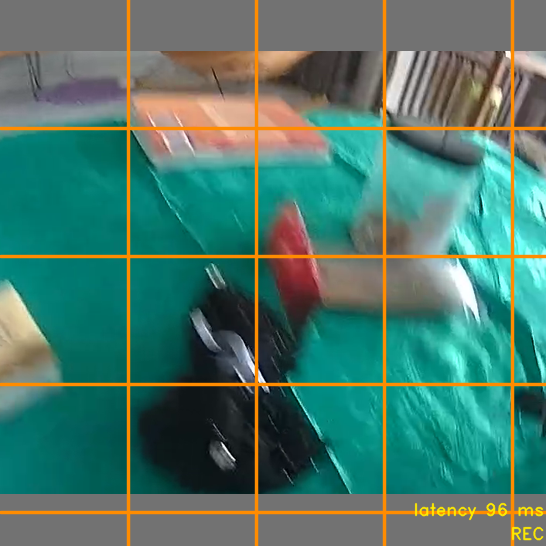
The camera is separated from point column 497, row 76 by one hundred eighty-nine centimetres.
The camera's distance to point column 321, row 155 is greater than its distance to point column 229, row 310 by twenty-eight centimetres.
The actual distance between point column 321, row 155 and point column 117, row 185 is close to twenty-three centimetres.
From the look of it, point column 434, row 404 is twenty-nine centimetres from the camera.
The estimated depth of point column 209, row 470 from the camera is twenty centimetres.
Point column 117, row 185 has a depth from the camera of forty-four centimetres.
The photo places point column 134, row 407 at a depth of twenty-four centimetres.
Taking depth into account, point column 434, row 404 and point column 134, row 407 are nineteen centimetres apart.
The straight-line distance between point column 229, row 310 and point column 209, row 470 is nine centimetres.
